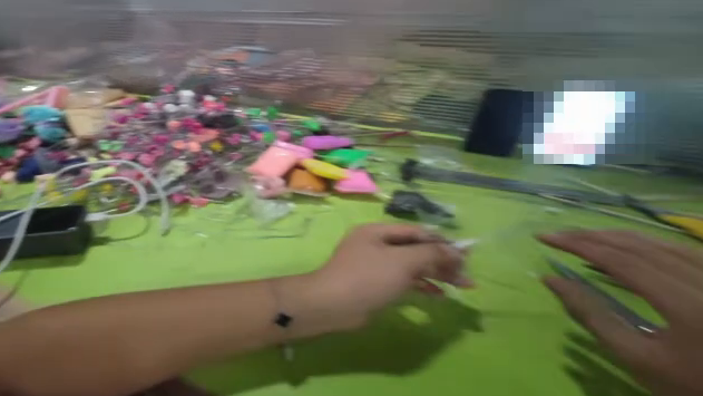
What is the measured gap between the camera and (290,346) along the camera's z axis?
296mm

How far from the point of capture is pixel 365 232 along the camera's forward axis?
35.3cm

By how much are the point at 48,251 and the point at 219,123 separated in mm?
329

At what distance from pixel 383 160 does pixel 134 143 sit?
0.398 m

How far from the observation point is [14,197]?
0.390 meters

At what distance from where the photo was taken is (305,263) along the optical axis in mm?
411

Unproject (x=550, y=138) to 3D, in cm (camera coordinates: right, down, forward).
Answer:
(33.0, -15.0, 75.5)

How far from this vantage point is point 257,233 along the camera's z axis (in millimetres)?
433

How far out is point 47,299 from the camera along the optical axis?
302mm

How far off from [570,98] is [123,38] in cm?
141.0

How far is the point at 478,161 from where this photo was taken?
2.266 feet

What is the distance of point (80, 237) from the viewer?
13.57 inches

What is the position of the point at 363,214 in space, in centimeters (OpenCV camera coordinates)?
(1.1, 2.6, 50.0)

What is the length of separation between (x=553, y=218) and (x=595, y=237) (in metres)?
0.251

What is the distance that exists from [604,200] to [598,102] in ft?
0.753

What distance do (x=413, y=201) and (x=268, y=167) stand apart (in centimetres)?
19.6

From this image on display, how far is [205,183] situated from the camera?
479 mm

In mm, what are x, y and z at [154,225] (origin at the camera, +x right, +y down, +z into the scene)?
(-232, 54, 405)
